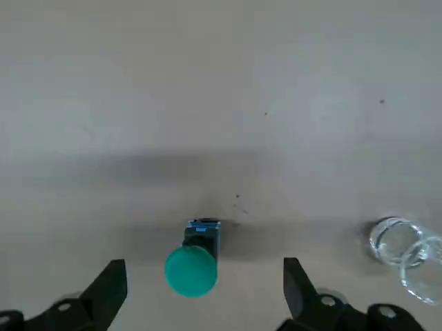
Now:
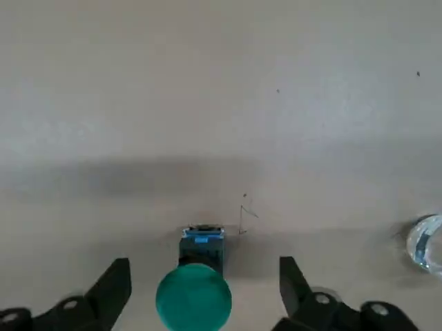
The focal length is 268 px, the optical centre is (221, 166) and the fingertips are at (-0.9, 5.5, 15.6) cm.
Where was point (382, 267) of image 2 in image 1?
[348, 258]
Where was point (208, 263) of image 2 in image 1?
[203, 246]
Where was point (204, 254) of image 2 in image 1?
[201, 239]
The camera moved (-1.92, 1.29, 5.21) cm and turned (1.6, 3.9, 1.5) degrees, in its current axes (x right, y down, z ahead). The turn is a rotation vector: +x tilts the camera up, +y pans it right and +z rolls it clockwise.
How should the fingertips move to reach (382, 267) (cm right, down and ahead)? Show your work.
Same point in image 1: (348, 258)
Lens distortion: small
With the camera's turn undone = (348, 258) rotated by (-1.6, -3.9, -1.5) degrees = (330, 261)
Shift in x = 330 - 382 = -52 px
Pixels from centre = 330 - 221 = 109 px
Depth = (focal length * move right - pixels from centre * move ahead) / shift = (268 * (-1.92) - 109 * 5.21) / (-52) = (-514.56 - 567.89) / (-52) = -1082.45 / (-52) = 20.8 cm
Right of the camera = (x - centre x) * depth / focal length = (382 - 221) * 20.8 / 268 = 12.5 cm
Down from the camera = (y - centre y) * depth / focal length = (267 - 166) * 20.8 / 268 = 7.8 cm
Offset = (right, down, depth) - fingertips = (12.5, 7.8, 20.8) - (-0.9, 5.5, 15.6) = (13.4, 2.3, 5.2) cm
Is that point where the fingertips would close? no
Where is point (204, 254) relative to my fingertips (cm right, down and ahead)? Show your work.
Same point in image 1: (201, 239)
Lens distortion: small
With the camera's turn undone = (201, 239) rotated by (-1.6, -3.9, -1.5) degrees = (184, 248)
Shift in x = 184 - 204 = -20 px
Pixels from centre = 184 - 221 = -37 px
Depth = (focal length * move right - pixels from centre * move ahead) / shift = (268 * (-1.92) - (-37) * 5.21) / (-20) = (-514.56 - (-192.77)) / (-20) = -321.79 / (-20) = 16.1 cm
Right of the camera = (x - centre x) * depth / focal length = (204 - 221) * 16.1 / 268 = -1.0 cm
Down from the camera = (y - centre y) * depth / focal length = (254 - 166) * 16.1 / 268 = 5.3 cm
Offset = (right, down, depth) - fingertips = (-1.0, 5.3, 16.1) - (-0.9, 5.5, 15.6) = (-0.1, -0.2, 0.5) cm
Is that point where the fingertips would close? maybe
